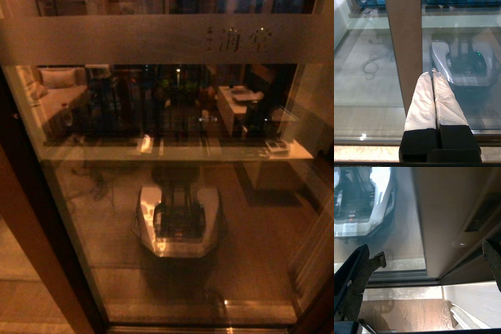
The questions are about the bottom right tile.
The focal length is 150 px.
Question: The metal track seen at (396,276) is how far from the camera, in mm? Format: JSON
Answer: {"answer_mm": 1208}

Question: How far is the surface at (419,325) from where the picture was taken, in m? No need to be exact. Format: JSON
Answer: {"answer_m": 1.23}

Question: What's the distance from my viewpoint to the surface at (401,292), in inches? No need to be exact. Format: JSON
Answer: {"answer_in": 48}

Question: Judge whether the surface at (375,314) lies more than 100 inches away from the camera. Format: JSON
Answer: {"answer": false}

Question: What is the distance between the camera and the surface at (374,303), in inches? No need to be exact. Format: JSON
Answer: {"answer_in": 51}

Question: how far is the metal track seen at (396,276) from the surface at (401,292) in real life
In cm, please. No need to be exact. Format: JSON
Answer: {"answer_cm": 13}

